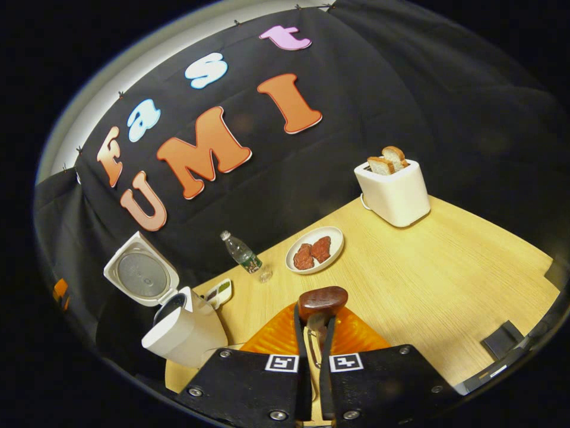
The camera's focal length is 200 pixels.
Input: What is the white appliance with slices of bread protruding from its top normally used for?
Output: Toasting bread.
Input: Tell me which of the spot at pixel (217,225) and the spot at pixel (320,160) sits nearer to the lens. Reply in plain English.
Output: The spot at pixel (320,160), I think.
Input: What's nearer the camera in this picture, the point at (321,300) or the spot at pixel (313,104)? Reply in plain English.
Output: The point at (321,300) is closer to the camera.
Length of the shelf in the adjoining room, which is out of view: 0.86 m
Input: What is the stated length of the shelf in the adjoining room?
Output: The stated length of the shelf is 0.86 m.
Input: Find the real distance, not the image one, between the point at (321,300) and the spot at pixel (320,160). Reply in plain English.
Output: roughly 65.6 centimetres
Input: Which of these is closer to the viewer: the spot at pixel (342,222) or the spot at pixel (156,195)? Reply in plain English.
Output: The spot at pixel (342,222), it seems.
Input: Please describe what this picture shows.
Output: A fisheye view from a gripper shows a light wooden table holding kitchen items, including a white appliance with an open lid, a bottle and a plate of food, in front of a black curtain decorated with colourful letters.
